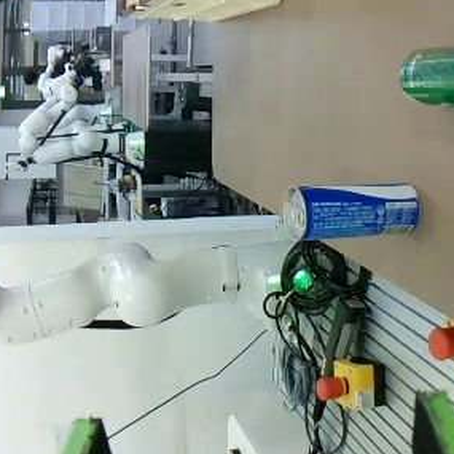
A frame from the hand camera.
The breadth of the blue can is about 1.9 inches.
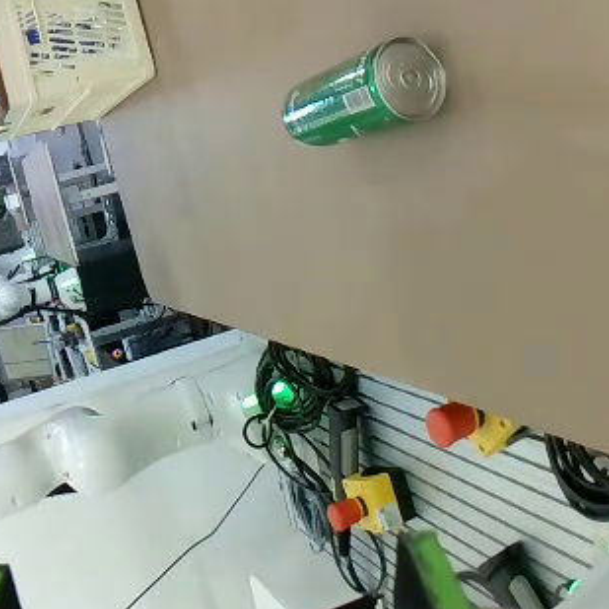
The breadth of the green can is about 1.8 inches.
